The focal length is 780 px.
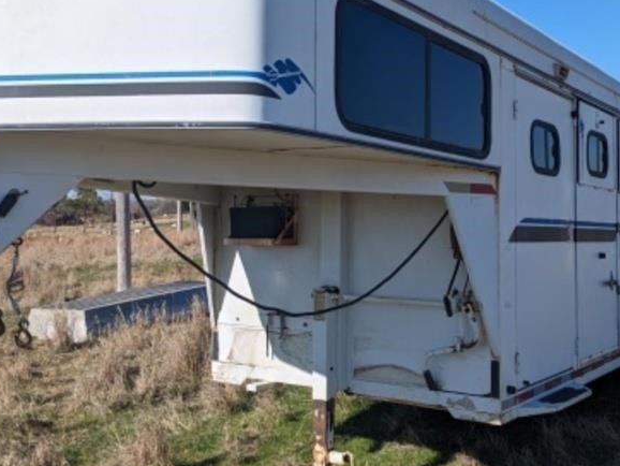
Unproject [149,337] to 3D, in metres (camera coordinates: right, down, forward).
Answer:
(-1.71, 1.11, 8.49)

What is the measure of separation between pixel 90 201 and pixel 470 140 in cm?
3295

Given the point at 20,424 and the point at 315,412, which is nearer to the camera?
the point at 315,412

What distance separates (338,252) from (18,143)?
6.80 ft

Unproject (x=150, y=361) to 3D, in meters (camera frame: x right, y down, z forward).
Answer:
(-1.51, 1.21, 7.52)

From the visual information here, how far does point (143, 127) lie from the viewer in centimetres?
280

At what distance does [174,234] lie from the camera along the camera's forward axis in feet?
72.3

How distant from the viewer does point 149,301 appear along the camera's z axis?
10144mm

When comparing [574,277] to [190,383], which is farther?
[190,383]

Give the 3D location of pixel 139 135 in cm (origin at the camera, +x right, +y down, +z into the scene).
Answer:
(-67, -38, 309)

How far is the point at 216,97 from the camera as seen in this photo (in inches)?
109

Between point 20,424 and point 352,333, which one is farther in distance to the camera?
point 20,424

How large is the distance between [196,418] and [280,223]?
225cm

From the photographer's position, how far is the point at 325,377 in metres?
4.47

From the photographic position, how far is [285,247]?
4841mm

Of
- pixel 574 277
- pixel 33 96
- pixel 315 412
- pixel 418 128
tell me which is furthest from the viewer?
pixel 574 277

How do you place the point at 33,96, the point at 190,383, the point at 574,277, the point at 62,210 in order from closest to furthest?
the point at 33,96
the point at 574,277
the point at 190,383
the point at 62,210

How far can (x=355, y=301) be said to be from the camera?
4292 millimetres

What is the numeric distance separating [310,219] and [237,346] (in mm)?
1036

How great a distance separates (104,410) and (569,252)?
12.5 ft

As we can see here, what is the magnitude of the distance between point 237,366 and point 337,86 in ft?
8.38

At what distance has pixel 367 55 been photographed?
3364 millimetres

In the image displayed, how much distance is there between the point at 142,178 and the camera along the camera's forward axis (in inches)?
131
